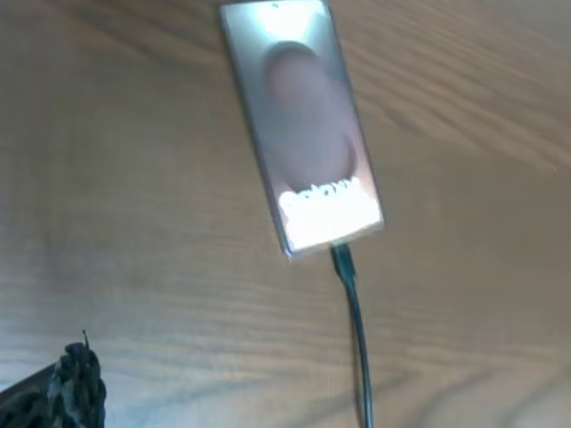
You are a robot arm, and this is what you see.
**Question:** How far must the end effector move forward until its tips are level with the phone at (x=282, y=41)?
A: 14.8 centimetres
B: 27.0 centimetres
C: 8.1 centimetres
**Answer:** B: 27.0 centimetres

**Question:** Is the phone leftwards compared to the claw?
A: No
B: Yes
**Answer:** B: Yes

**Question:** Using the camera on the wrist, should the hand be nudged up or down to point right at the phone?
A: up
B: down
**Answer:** A: up

